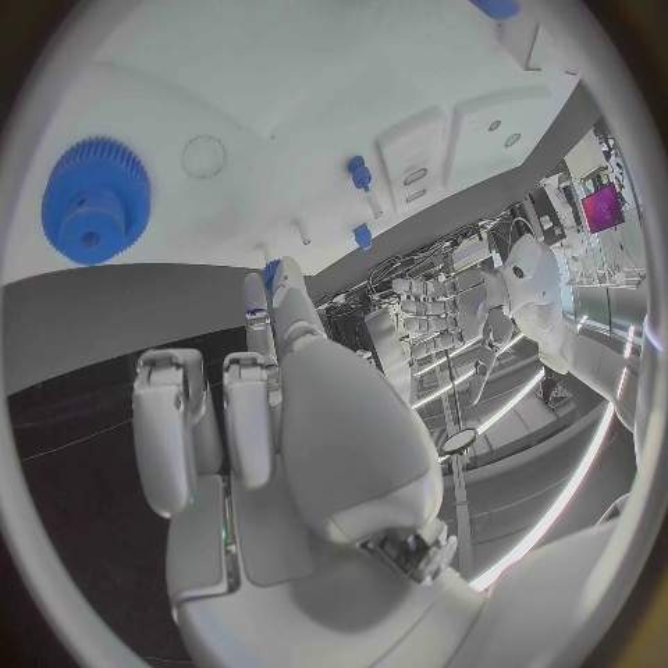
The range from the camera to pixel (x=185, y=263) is 13 centimeters.
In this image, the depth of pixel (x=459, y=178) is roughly 16 centimeters.
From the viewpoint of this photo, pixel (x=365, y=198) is 16 centimeters away.
